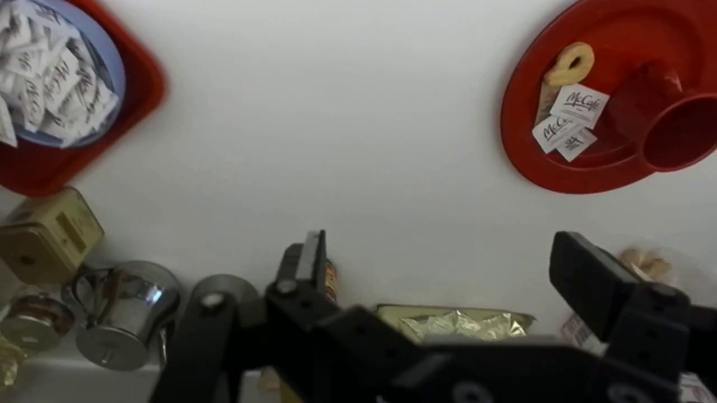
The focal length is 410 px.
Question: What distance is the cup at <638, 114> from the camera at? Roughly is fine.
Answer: 45 cm

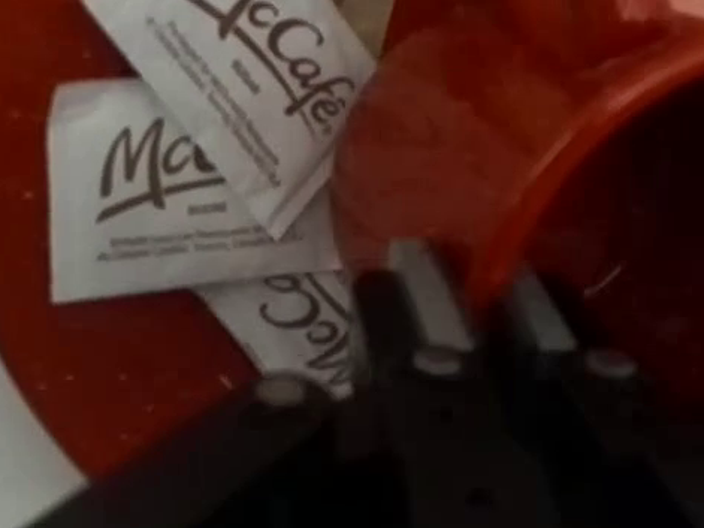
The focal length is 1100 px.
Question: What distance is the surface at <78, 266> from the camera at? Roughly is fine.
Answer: 21 cm

